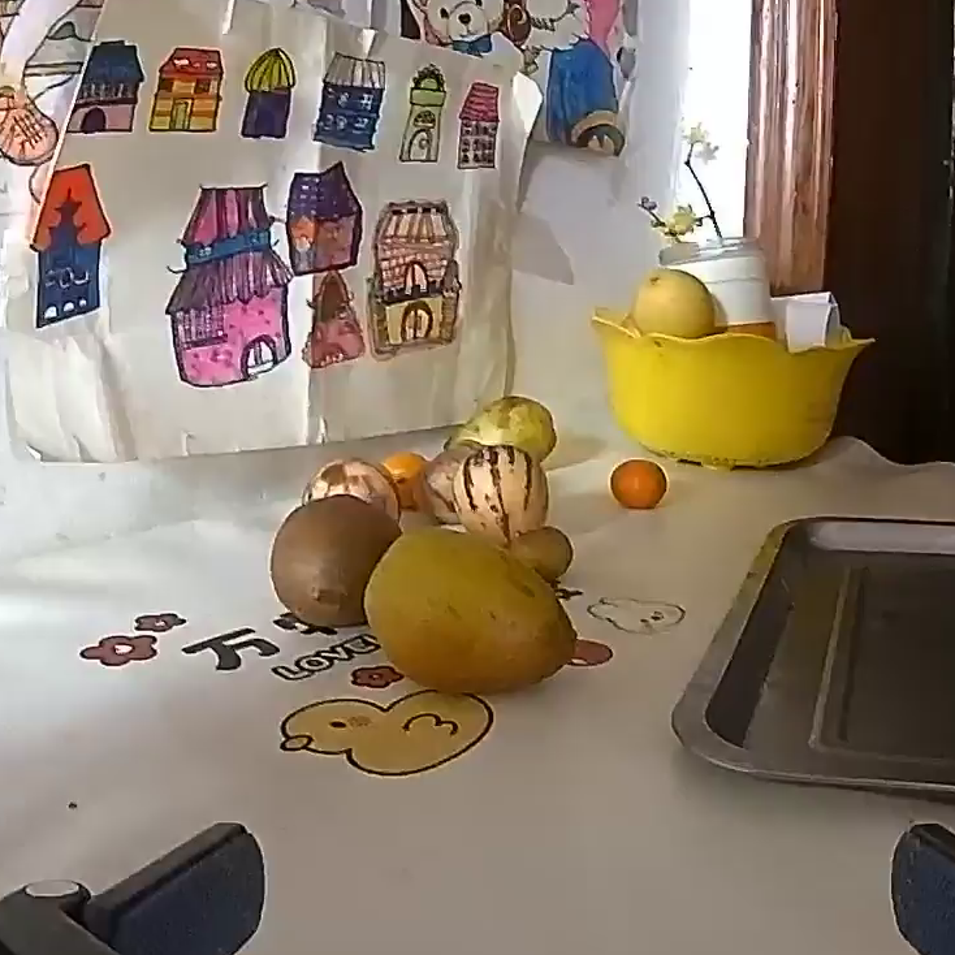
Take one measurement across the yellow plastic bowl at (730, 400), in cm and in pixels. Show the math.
Actual span ≈ 16.8 cm
Opposite edges: (608, 383), (839, 406)
Span in the image = sqrt((839 - 608)^2 + (406 - 383)^2) = 232 px
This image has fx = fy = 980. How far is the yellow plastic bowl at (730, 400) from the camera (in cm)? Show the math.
Depth = focal length * actual span / span in the image = 980 * 16.8 / 232 = 71.0 cm
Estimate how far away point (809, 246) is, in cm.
75.7
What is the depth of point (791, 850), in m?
0.26
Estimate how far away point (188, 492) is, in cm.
51.0
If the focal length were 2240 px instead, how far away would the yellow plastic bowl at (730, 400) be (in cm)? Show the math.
Depth = focal length * actual span / span in the image = 2240 * 16.8 / 232 = 162.2 cm
